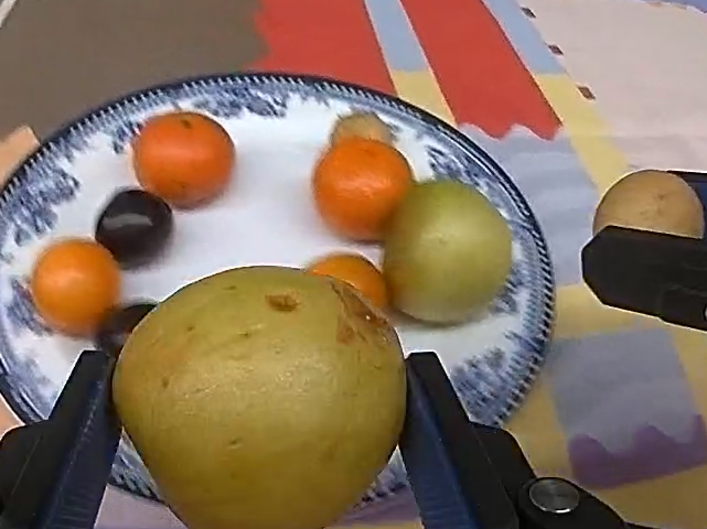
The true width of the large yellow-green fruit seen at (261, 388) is 4 cm.
